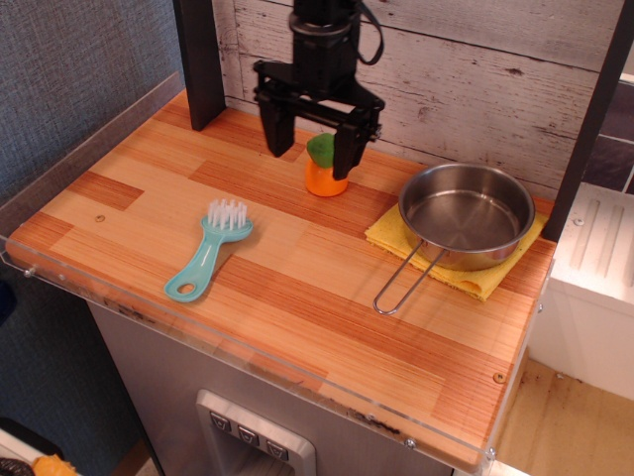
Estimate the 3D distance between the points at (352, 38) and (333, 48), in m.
0.027
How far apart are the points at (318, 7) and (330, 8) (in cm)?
0.8
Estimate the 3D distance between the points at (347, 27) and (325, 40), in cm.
1.8
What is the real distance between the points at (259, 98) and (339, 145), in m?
0.068
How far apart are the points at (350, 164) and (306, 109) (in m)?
0.049
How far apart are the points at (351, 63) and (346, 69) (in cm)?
0.7
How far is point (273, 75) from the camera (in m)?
0.421
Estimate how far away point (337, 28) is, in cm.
37.8
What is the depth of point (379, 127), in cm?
41.3
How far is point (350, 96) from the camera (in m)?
0.406
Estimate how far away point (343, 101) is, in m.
0.402
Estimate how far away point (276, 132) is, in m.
0.448
